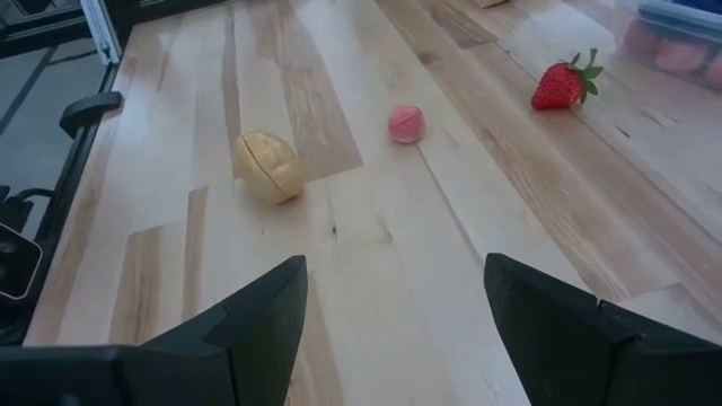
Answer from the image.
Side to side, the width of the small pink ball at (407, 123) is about 2.7 cm.
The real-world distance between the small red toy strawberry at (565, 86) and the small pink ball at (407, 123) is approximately 11.9 cm.
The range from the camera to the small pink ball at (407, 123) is 27.2 cm.
